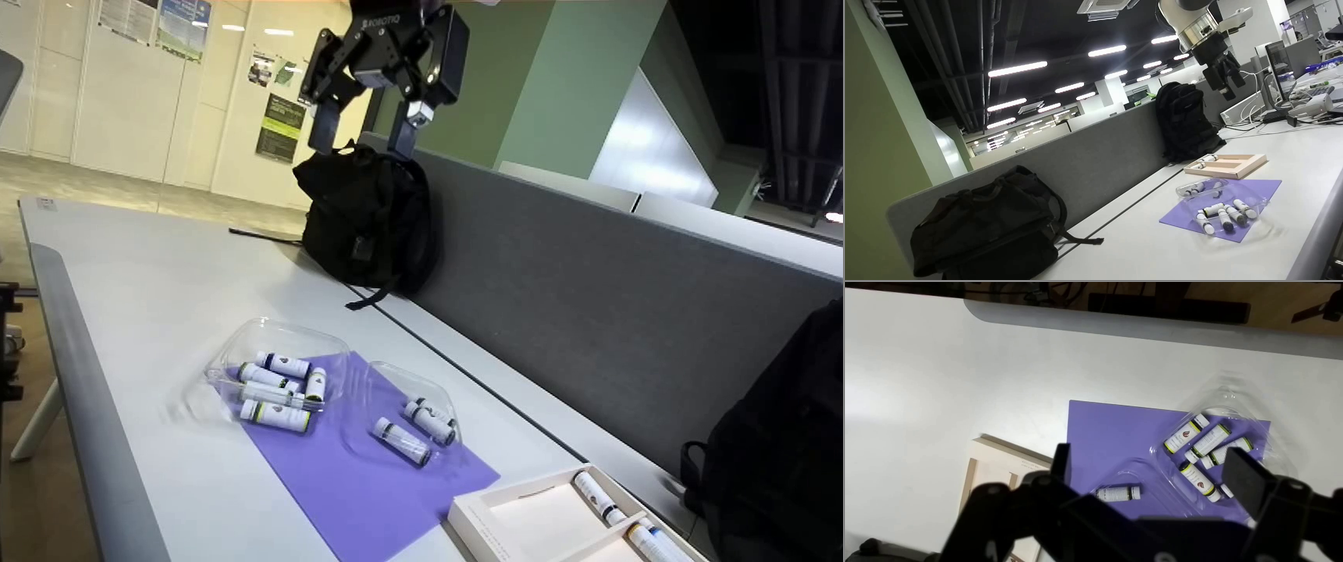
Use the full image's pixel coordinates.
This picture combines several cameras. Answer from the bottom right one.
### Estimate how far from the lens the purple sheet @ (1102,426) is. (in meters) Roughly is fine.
Looks like 0.50 meters.

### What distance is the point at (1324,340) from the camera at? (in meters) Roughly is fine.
I'd say 0.42 meters.

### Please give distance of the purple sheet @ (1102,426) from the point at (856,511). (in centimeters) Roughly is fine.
My estimate is 60 centimeters.

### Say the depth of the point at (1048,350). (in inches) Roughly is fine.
About 19 inches.

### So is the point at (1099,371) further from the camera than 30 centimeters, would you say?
yes

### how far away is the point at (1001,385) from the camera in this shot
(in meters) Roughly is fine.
Close to 0.52 meters.

